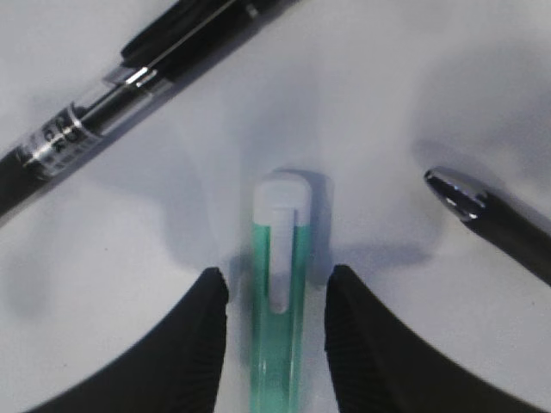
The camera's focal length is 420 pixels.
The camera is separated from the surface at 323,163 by 11.9 centimetres.
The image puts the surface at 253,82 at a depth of 11.3 centimetres.
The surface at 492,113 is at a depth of 11.4 centimetres.
